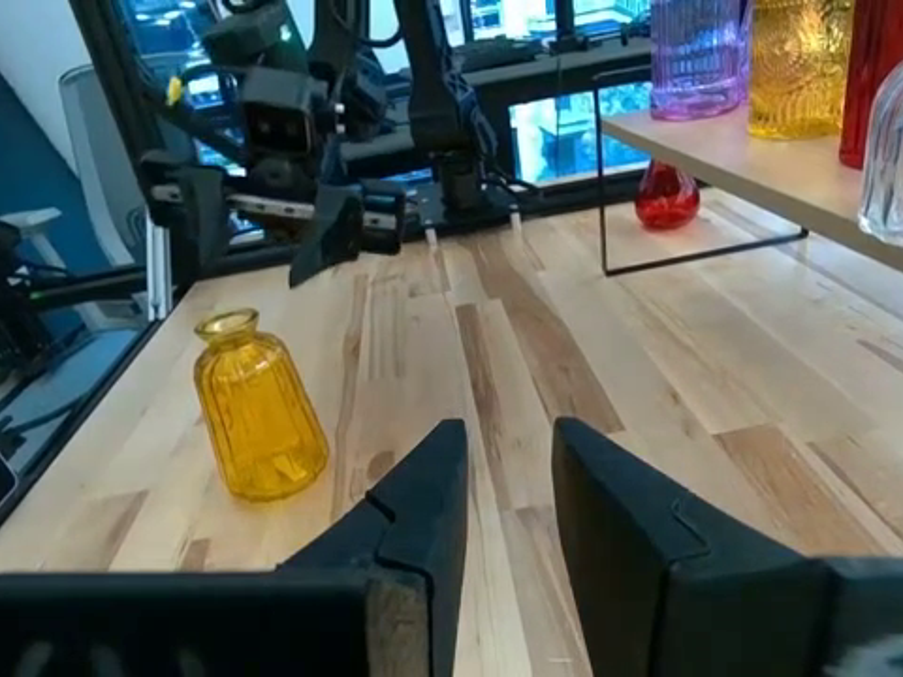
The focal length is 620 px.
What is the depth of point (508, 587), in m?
0.290
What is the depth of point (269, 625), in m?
0.036
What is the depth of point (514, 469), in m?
0.365
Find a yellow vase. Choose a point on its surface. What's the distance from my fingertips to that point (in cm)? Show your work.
Where the fingertips would meet: at (511, 445), depth ≈ 10.9 cm
Yellow vase: at (262, 422), depth ≈ 35.2 cm
Forward = object depth - fingertip depth = 35.2 - 10.9 = 24.3 cm
Right of the fingertips ≈ -12.0 cm
Down from the fingertips ≈ 2.8 cm
Distance = sqrt(forward^2 + right^2 + down^2) = sqrt(24.3^2 + (-12.0)^2 + 2.8^2) = 27.2 cm
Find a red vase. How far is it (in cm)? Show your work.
Position in the image: (668, 194)
Opposite edges: (638, 190), (697, 210)
Apparent size = sqrt((697 - 638)^2 + (210 - 190)^2) = 62 px
Real size ≈ 6.7 cm
Depth = focal length * real size / apparent size = 620 * 6.7 / 62 = 67.0 cm
